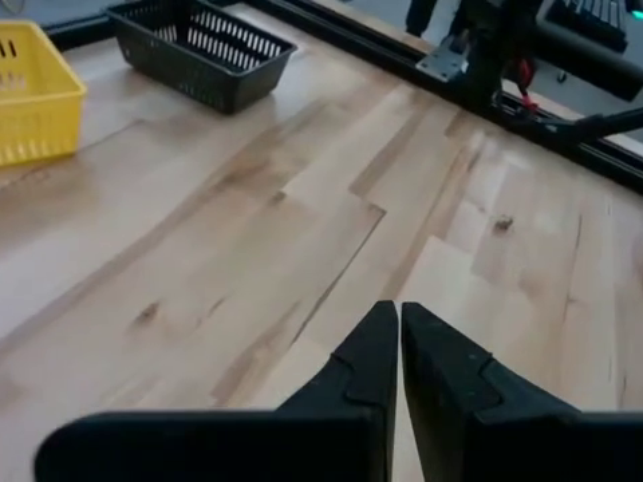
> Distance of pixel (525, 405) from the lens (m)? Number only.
0.056
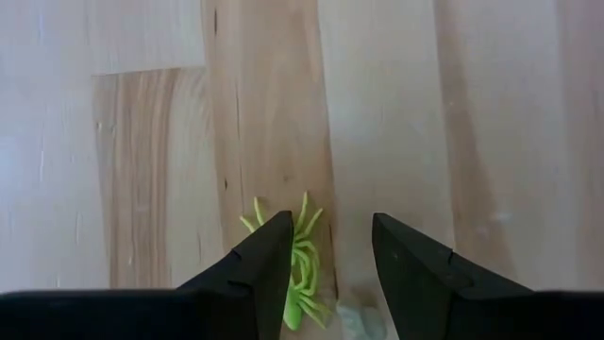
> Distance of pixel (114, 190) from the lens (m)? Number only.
0.111
